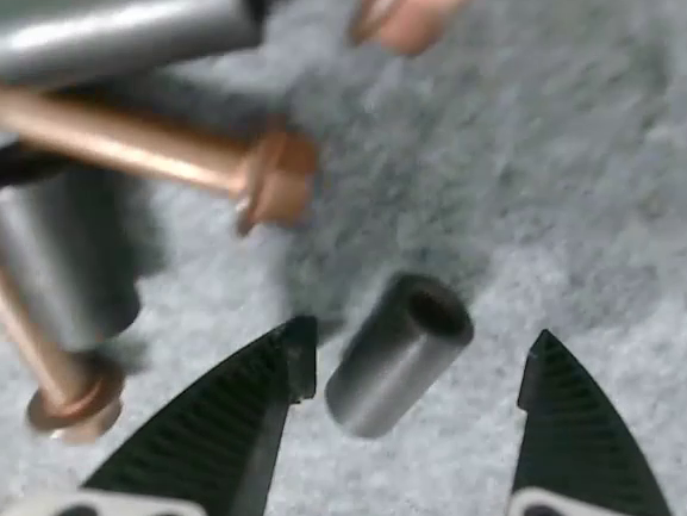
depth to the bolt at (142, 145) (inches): 3.1
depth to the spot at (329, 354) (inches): 4.9
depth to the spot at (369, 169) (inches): 3.7
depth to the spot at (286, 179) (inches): 3.1
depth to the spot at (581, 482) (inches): 3.1
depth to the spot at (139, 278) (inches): 4.4
